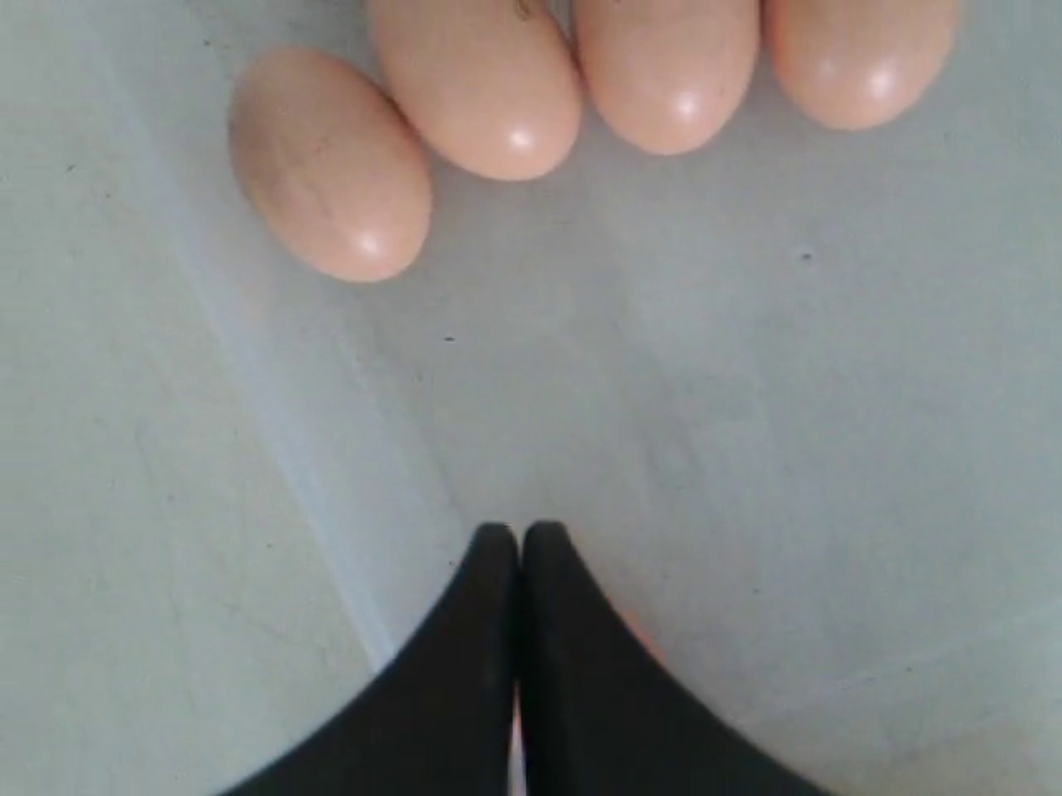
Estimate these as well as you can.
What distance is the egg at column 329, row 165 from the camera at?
18.3 cm
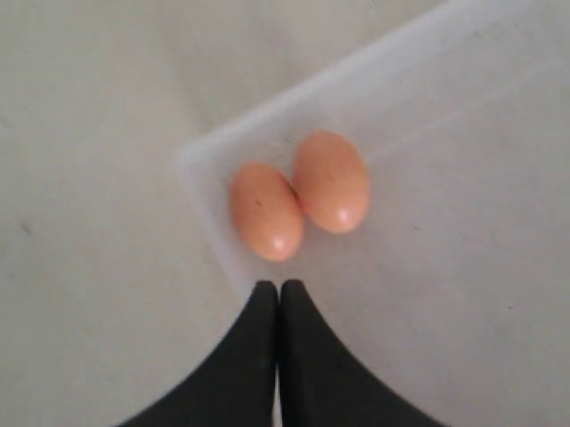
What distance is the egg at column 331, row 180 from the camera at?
24.1 cm
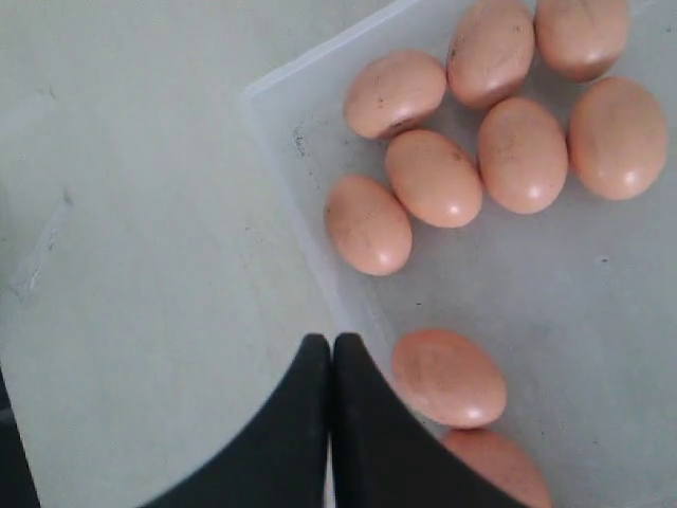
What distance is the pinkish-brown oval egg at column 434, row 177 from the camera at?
26.0 cm
